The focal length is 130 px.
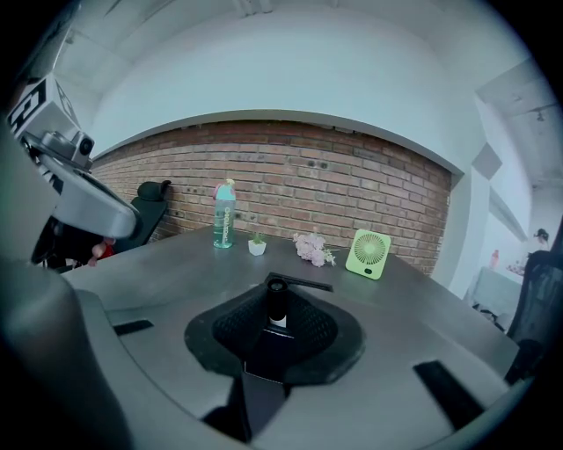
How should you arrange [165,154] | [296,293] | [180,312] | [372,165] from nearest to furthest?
[296,293] → [180,312] → [372,165] → [165,154]

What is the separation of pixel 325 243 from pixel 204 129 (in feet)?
3.582

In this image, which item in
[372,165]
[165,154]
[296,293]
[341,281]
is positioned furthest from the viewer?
[165,154]

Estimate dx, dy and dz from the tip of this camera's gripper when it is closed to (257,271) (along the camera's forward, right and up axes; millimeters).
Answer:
(282, -63, -99)

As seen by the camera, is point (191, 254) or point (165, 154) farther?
point (165, 154)

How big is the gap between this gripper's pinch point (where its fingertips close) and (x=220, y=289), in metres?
0.241

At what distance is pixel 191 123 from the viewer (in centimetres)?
67.1

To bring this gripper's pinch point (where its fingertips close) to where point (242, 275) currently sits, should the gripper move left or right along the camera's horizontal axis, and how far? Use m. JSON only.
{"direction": "left", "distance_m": 0.100}

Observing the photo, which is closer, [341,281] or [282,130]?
[341,281]

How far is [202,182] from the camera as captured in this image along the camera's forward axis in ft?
2.575

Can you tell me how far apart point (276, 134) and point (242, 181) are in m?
0.339

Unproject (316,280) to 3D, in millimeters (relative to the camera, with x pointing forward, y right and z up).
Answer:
(373, 108, -179)

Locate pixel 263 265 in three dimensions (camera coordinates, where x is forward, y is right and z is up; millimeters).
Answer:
(424, -56, -147)

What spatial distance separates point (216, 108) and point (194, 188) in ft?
1.718

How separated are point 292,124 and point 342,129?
0.946ft

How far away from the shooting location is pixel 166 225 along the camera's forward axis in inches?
34.54

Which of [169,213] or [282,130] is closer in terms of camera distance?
[282,130]

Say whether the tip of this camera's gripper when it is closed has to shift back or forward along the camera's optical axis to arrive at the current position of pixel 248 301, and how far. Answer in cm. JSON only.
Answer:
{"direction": "back", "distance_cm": 2.6}

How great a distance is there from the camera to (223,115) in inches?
24.02

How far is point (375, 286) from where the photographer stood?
1.150ft

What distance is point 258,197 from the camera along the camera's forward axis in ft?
2.464

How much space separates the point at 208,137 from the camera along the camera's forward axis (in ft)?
2.424

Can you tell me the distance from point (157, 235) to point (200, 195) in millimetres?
626

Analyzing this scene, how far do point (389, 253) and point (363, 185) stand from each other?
18.07 inches

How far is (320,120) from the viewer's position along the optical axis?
0.580 metres

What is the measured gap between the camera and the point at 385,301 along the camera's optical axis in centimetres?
27.7

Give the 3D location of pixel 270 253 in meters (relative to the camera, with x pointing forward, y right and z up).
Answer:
(0.532, -0.040, -0.131)
